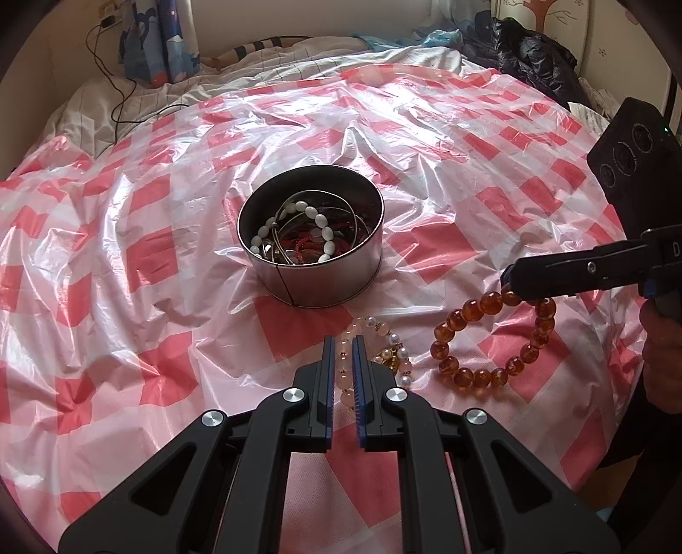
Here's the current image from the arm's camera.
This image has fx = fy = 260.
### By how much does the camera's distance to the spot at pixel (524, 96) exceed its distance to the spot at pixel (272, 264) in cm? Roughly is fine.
33

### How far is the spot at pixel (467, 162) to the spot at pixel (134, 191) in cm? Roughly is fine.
40

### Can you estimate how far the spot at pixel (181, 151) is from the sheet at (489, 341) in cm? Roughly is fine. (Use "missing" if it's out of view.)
42

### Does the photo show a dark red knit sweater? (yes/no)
No.

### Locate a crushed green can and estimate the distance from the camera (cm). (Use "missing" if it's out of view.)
missing

